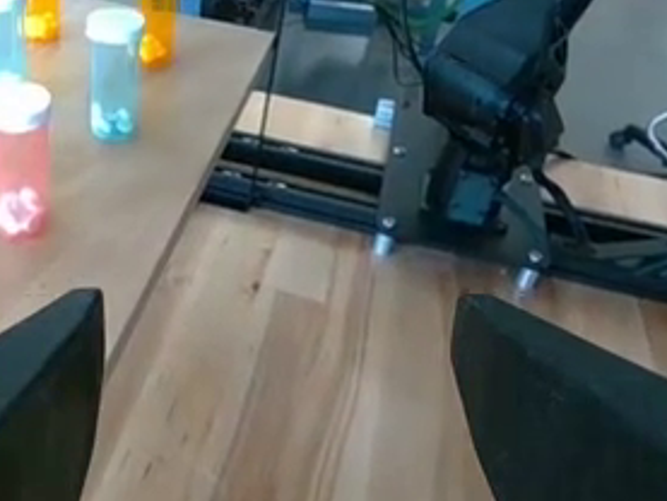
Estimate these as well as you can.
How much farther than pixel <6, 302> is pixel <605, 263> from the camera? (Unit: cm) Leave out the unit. 32.1
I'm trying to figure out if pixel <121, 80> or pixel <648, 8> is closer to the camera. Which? pixel <121, 80>
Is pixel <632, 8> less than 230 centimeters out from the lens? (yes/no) no
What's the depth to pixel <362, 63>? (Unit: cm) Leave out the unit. 269.2
